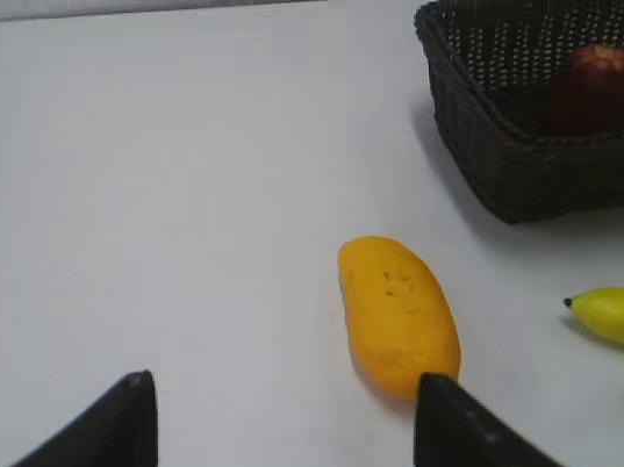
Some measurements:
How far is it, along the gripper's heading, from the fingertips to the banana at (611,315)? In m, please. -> 0.248 m.
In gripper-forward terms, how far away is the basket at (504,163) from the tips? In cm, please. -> 32.1 cm.
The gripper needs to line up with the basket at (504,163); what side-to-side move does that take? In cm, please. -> Right: 16.5 cm.
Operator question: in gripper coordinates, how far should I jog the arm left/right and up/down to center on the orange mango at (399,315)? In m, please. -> Right: 0.073 m; down: 0.082 m.
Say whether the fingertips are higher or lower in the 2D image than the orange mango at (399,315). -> Lower.
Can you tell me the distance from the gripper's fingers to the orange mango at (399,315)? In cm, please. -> 24.6 cm.
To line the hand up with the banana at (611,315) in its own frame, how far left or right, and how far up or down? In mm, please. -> Right: 221 mm; down: 95 mm.
